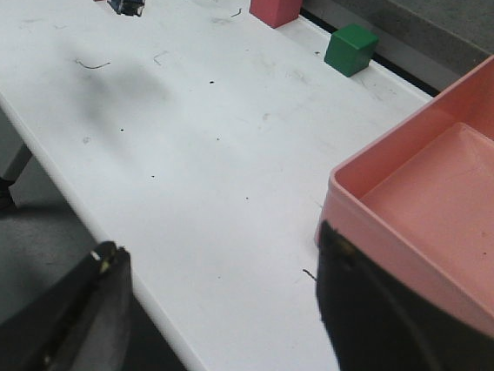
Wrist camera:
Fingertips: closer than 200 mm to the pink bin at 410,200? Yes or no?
no

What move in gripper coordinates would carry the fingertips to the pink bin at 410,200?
right: 214 mm / down: 149 mm / forward: 335 mm

